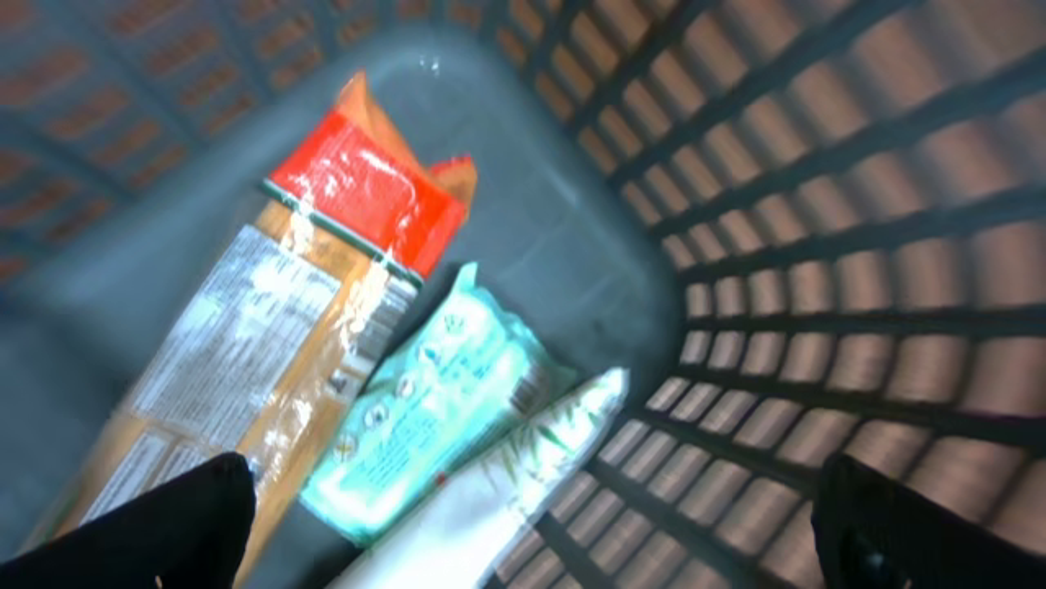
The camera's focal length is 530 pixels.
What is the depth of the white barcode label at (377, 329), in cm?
23.0
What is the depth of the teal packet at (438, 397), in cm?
23.3
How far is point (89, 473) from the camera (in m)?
0.199
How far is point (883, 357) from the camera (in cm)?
18.4
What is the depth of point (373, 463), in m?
0.231
